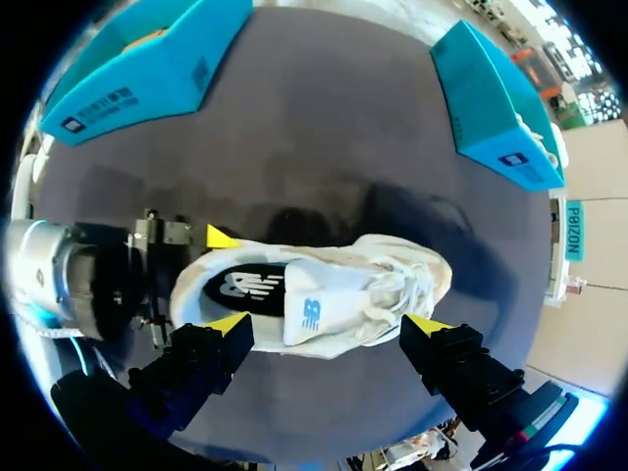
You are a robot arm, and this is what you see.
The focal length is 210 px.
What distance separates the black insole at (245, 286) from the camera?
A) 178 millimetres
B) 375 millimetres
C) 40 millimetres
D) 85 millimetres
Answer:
A
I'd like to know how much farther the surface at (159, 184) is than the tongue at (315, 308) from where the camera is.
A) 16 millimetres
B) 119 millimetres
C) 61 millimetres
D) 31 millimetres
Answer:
C
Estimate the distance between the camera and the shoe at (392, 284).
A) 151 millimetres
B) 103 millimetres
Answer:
A
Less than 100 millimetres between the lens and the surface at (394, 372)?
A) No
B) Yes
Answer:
A
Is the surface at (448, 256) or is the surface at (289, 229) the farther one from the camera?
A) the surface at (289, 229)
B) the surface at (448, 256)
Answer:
B
